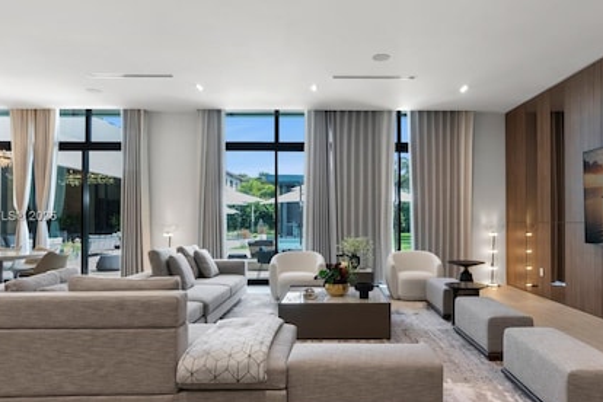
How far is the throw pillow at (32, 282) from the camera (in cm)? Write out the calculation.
Edges: (4, 289), (60, 278)
Actual size ≈ 37.8 cm
Apparent size = sqrt((60 - 4)^2 + (289 - 278)^2) = 57 px
Focal length ≈ 490 px
Depth = focal length * actual size / apparent size = 490 * 37.8 / 57 = 324.9 cm
